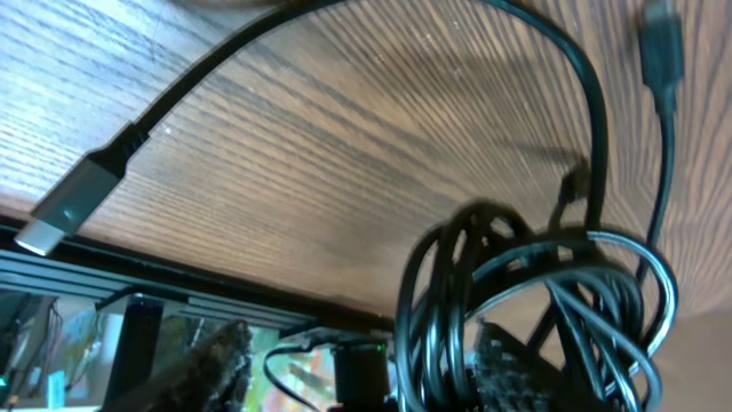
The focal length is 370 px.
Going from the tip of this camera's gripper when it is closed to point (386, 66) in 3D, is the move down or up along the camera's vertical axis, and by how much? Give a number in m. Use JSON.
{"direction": "up", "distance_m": 0.088}

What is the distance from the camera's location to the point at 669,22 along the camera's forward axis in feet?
0.449

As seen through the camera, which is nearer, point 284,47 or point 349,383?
point 284,47

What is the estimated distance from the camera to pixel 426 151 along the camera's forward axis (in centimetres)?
19.3

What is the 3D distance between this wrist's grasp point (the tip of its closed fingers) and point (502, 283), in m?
0.053

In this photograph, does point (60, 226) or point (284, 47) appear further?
point (284, 47)

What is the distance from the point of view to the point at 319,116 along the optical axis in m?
0.164

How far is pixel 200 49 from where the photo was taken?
0.131 metres

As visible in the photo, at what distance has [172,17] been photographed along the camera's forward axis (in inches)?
4.74

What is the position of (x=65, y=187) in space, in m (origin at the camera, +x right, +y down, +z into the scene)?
(-0.080, -0.005, 0.098)

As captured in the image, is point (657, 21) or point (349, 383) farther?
point (349, 383)

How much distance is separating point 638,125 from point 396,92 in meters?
0.134

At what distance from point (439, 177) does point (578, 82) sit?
0.082m

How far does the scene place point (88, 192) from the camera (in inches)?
3.91

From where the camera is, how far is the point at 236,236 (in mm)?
249

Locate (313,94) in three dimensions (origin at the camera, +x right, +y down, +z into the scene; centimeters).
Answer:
(-2.2, -4.6, 15.4)

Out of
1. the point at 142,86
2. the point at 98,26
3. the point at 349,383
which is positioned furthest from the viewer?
the point at 349,383

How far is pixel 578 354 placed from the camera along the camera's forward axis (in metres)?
0.133

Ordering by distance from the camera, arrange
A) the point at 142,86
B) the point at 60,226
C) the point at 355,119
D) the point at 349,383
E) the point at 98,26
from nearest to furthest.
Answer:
the point at 60,226, the point at 98,26, the point at 142,86, the point at 355,119, the point at 349,383

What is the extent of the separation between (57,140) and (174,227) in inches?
3.29

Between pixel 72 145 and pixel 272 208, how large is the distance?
10.0cm

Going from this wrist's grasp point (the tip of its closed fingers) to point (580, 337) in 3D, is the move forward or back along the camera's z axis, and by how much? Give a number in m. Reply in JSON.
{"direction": "forward", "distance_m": 0.037}

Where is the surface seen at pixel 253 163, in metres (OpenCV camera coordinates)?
(-0.057, -0.022, 0.187)

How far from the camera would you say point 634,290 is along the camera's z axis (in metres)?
0.127

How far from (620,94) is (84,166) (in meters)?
0.210

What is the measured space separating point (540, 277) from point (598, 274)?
0.81 inches

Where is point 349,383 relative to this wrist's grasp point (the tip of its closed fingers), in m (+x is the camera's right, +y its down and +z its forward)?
(-0.018, 0.157, 0.302)
